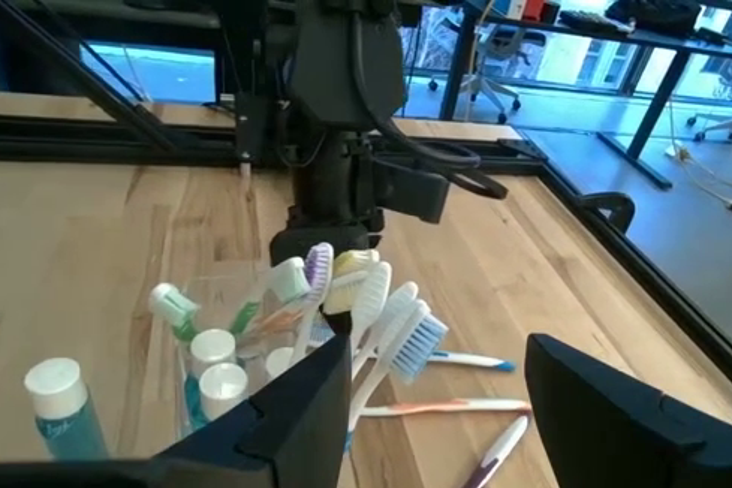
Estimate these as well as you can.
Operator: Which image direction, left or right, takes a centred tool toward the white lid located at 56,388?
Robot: left
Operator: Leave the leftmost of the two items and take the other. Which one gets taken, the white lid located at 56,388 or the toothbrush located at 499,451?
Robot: the toothbrush
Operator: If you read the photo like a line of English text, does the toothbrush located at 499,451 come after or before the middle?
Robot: after
